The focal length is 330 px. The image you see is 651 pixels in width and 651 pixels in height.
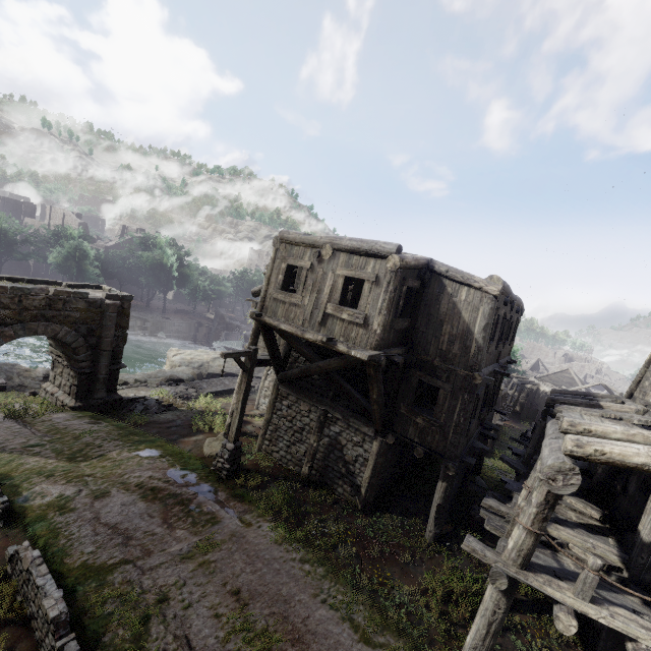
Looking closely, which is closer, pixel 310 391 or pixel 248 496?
pixel 248 496

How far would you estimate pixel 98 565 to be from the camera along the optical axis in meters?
7.17

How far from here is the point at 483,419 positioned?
1369 cm

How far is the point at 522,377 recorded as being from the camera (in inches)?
2090

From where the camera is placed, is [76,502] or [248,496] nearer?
[76,502]

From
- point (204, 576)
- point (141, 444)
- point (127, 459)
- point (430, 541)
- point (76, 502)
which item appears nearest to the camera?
point (204, 576)

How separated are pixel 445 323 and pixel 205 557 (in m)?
9.02

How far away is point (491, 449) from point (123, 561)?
25801 mm

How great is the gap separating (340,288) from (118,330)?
12.9m

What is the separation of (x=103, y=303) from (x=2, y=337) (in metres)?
3.82

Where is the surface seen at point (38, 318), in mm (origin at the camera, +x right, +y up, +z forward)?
(-11890, 274, 13469)

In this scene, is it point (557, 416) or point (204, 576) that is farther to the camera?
point (557, 416)

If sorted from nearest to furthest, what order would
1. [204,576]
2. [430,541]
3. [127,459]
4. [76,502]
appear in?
1. [204,576]
2. [76,502]
3. [430,541]
4. [127,459]

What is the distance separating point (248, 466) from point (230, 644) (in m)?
6.69

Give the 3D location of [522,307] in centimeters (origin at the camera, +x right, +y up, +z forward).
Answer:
(968, 88, 1600)

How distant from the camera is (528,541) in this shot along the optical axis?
6086mm

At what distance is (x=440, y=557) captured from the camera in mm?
9625

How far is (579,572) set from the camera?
262 inches

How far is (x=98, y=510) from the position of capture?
8.69 m

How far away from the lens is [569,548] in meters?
7.37

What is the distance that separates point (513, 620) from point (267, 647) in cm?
598

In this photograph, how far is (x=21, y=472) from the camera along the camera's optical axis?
32.2ft

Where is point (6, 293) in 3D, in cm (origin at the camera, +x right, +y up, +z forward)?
(-1214, 122, 1239)
